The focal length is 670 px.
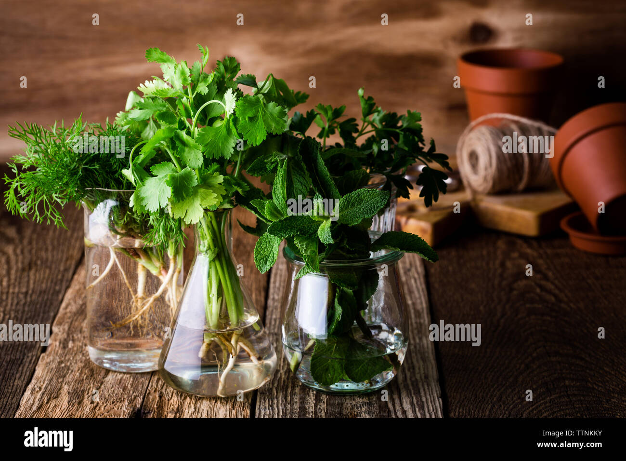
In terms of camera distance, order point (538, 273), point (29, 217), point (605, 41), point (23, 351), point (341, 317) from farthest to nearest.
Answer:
1. point (605, 41)
2. point (29, 217)
3. point (538, 273)
4. point (23, 351)
5. point (341, 317)

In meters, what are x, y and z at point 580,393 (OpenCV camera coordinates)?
(0.25, 0.15, 0.61)

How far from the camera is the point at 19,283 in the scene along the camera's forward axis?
2.77 ft

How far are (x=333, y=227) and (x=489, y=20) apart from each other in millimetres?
1010

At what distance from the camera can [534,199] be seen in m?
1.10

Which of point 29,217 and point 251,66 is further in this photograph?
point 251,66

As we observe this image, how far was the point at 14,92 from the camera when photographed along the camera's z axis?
1393mm

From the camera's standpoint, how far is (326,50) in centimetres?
139

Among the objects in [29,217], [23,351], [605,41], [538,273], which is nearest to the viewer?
[23,351]

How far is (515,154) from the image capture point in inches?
43.2

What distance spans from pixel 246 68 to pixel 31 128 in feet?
2.85

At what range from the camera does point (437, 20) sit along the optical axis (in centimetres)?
136

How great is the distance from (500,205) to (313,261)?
2.07ft

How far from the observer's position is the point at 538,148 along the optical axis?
1126 mm

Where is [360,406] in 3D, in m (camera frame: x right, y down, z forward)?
(0.04, 0.16, 0.59)

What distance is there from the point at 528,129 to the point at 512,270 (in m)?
0.35

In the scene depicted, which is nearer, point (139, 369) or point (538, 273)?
point (139, 369)

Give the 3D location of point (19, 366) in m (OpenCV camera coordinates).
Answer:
(-0.29, 0.13, 0.66)

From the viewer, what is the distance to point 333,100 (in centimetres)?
142

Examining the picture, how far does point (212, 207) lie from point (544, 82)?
33.1 inches

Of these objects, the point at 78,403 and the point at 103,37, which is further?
the point at 103,37

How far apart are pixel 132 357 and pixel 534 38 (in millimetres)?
1083

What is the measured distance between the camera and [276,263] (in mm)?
917
